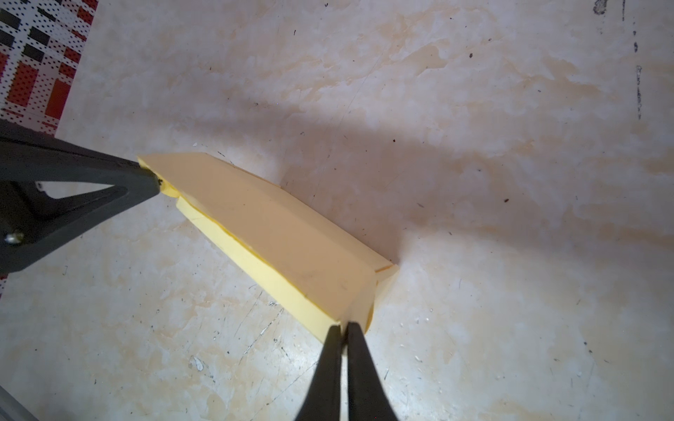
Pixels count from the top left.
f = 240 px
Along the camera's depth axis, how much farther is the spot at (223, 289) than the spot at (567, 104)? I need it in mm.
Roughly 69 mm.
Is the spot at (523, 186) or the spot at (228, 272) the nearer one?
The spot at (523, 186).
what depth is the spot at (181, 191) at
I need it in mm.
Roughly 140 mm.
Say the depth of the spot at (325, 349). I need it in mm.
Roughly 77 mm.
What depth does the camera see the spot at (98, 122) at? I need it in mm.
Roughly 380 mm.
